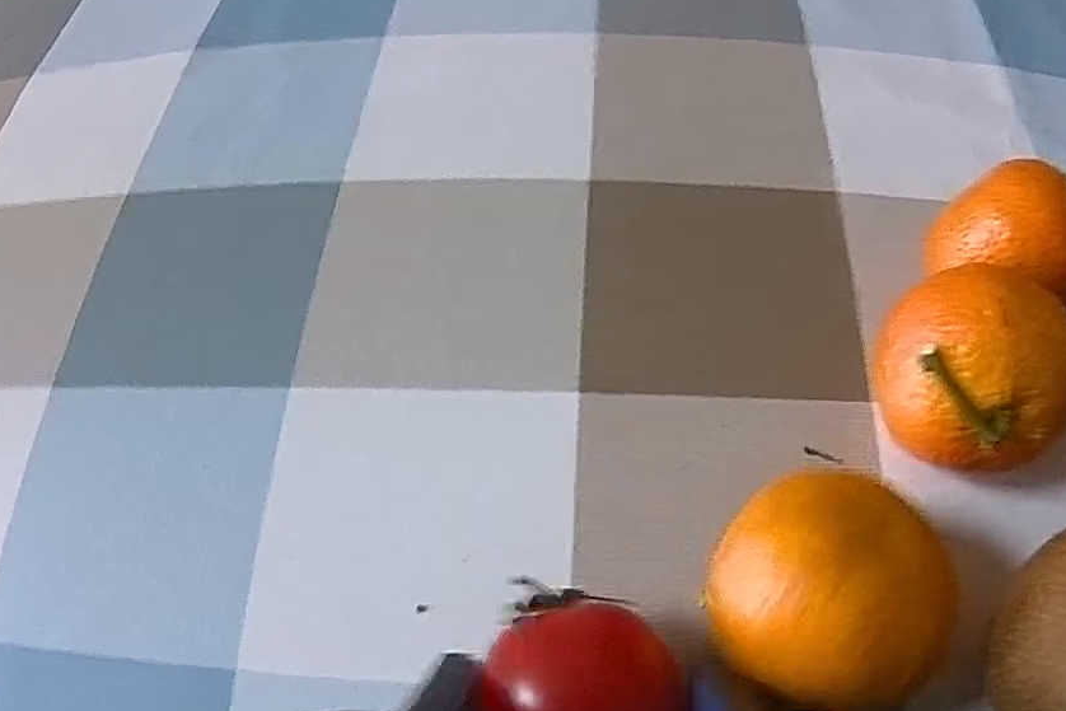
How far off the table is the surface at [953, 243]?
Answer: 0.025 meters
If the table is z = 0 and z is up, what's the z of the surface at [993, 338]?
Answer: 0.037 meters
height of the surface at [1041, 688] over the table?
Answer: 0.034 meters
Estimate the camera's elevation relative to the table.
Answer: 0.171 meters
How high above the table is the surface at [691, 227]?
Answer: 0.000 meters
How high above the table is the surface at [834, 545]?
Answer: 0.035 meters
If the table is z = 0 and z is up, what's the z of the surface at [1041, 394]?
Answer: 0.031 meters
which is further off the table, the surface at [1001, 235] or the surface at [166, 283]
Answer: The surface at [1001, 235]
